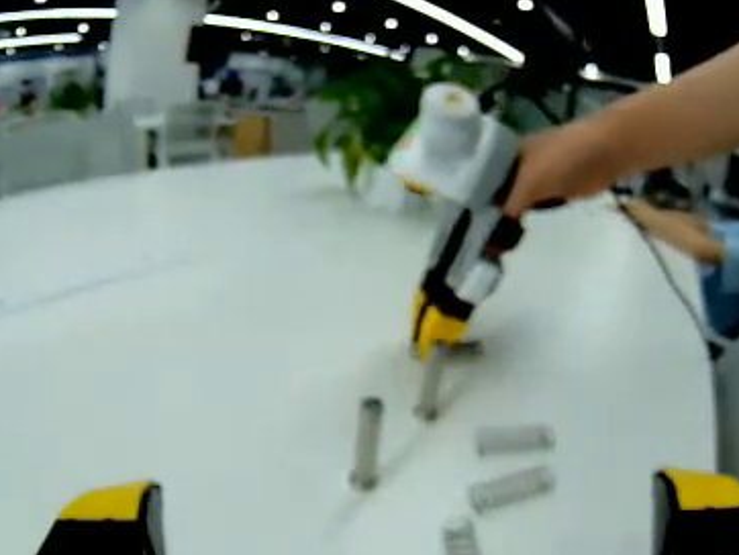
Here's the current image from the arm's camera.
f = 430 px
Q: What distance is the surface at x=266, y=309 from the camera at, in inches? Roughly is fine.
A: around 16 inches
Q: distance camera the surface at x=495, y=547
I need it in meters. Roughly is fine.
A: around 0.18 meters
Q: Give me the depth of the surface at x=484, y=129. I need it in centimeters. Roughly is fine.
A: around 27 centimeters
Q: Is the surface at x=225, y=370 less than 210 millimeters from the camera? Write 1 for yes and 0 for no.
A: 0
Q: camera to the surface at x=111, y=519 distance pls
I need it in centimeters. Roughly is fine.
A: around 7 centimeters
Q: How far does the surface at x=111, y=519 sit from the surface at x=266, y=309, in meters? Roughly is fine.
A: around 0.33 meters
